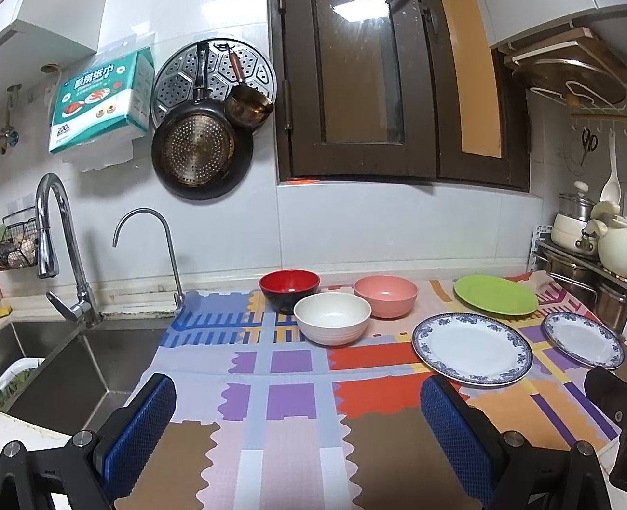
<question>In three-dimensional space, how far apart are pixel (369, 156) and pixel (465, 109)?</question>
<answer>Between pixel (369, 156) and pixel (465, 109), the distance is 0.349 metres.</answer>
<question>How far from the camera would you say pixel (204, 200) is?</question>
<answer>Measured from the camera, pixel (204, 200) is 0.612 metres away.</answer>
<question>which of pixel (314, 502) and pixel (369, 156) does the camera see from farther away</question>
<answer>From the camera's viewpoint, the farther of pixel (314, 502) and pixel (369, 156) is pixel (369, 156).</answer>
